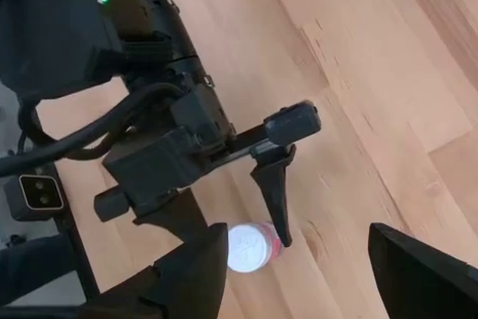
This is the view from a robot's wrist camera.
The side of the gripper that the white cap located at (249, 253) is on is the left.
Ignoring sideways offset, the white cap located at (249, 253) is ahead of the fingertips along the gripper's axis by 5.2 in.
